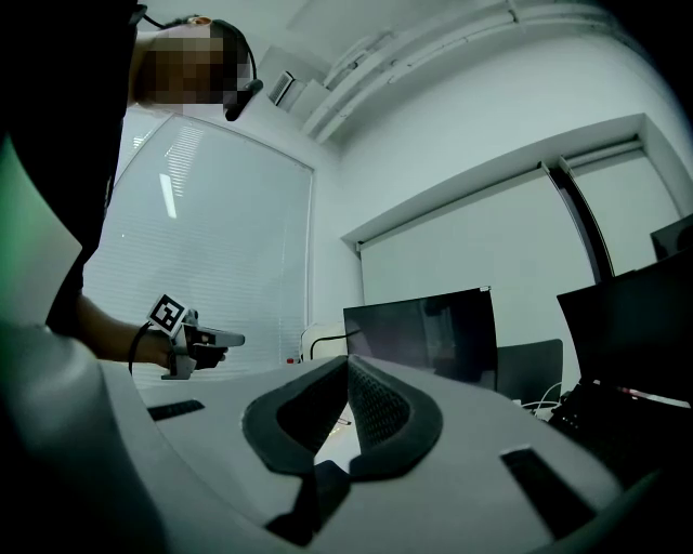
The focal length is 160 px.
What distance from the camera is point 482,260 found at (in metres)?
0.64

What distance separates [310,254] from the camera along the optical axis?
40.94 inches

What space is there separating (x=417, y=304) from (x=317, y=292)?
24.97 inches

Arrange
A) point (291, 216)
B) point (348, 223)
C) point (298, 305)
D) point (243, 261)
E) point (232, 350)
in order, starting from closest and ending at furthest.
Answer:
point (232, 350)
point (243, 261)
point (298, 305)
point (291, 216)
point (348, 223)

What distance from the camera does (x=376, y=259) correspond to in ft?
3.78

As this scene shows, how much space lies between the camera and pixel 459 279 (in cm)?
71.7

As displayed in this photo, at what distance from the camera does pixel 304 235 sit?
1067 mm

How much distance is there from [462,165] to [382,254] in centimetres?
72.0

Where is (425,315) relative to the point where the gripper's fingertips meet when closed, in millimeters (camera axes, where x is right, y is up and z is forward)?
(263, -81, 389)

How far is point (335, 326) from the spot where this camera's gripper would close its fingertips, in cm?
74.3

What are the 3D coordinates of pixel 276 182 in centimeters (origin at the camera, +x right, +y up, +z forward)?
(-48.5, 63.8, 98.9)

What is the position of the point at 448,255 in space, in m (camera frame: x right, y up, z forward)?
(0.537, 0.098, 0.775)

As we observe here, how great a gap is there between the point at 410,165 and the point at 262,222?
96.2 cm

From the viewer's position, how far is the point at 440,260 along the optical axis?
2.648ft

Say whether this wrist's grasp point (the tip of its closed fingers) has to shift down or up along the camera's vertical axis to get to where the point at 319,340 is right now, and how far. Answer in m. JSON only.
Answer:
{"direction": "down", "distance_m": 0.252}

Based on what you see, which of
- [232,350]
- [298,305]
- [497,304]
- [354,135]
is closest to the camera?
[497,304]

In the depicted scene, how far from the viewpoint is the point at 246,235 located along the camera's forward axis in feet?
2.61

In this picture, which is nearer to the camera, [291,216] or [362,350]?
[362,350]

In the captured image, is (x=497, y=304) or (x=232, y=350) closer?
(x=497, y=304)

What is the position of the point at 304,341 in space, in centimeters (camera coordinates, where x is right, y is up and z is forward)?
(-19.6, -31.3, 71.6)

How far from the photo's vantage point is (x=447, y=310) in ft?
1.45

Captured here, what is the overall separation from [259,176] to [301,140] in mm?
687

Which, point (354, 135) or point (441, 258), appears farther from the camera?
point (354, 135)

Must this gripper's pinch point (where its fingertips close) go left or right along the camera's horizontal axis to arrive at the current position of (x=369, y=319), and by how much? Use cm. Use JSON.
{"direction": "right", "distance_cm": 10.5}

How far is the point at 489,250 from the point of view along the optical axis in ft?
2.03

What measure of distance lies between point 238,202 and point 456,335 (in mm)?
1175

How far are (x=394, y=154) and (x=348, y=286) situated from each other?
1011 millimetres
